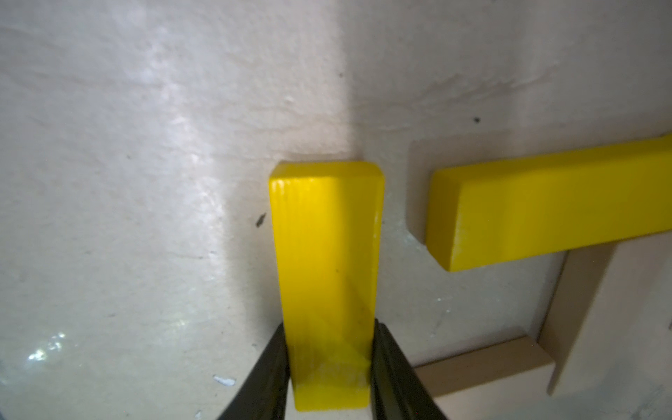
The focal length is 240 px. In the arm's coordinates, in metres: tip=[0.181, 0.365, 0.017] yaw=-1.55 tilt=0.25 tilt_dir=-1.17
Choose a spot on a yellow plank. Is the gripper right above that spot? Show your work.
Yellow plank: pixel (332, 257)
Spot straight below the gripper: (333, 343)
Gap right in the image ≈ -0.003 m
Gap up in the image ≈ 0.045 m
Image right, in the arm's axes = (cos(yaw), sin(yaw)) = (cos(-1.55), sin(-1.55)) = (0.021, -1.000)
Image up, in the arm's axes = (-sin(yaw), cos(yaw)) = (1.000, 0.021)
Move = gap right * image right + gap up * image up = -0.003 * (0.021, -1.000) + 0.045 * (1.000, 0.021) = (0.045, 0.004) m
Goal = tip + move = (0.181, 0.365) + (0.045, 0.004) = (0.226, 0.369) m
Length of the move = sqrt(0.045^2 + 0.004^2) = 0.045 m
Lined up (within 0.02 m)? 0.045 >= 0.02, so no
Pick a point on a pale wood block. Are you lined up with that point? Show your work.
Pale wood block: pixel (491, 379)
Spot straight below the gripper: (333, 343)
Gap right in the image ≈ 0.070 m
Gap up in the image ≈ -0.025 m
Image right, in the arm's axes = (cos(yaw), sin(yaw)) = (cos(-1.55), sin(-1.55)) = (0.021, -1.000)
Image up, in the arm's axes = (-sin(yaw), cos(yaw)) = (1.000, 0.021)
Move = gap right * image right + gap up * image up = 0.070 * (0.021, -1.000) + (-0.025) * (1.000, 0.021) = (-0.024, -0.071) m
Goal = tip + move = (0.181, 0.365) + (-0.024, -0.071) = (0.157, 0.294) m
Length of the move = sqrt((-0.024)^2 + (-0.071)^2) = 0.075 m
Lined up (within 0.02 m)? 0.075 >= 0.02, so no
